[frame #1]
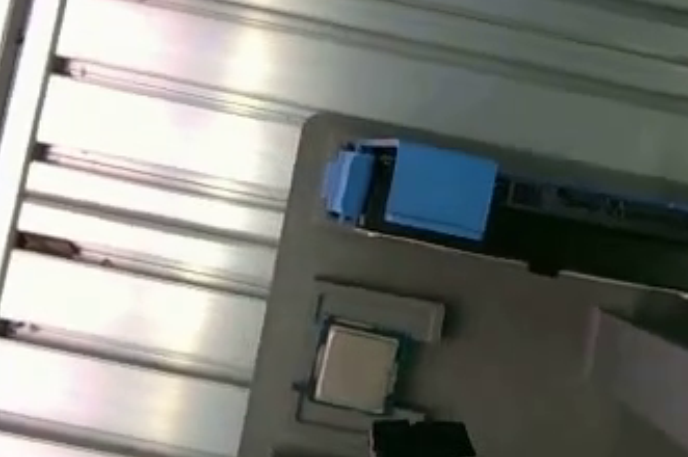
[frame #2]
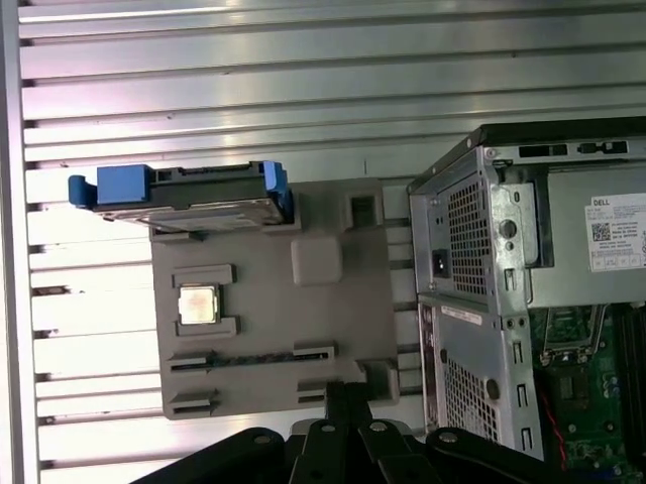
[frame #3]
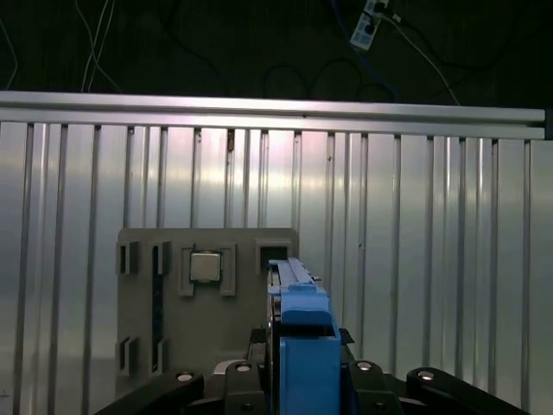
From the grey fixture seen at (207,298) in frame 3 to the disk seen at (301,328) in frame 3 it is twenty-eight centimetres.
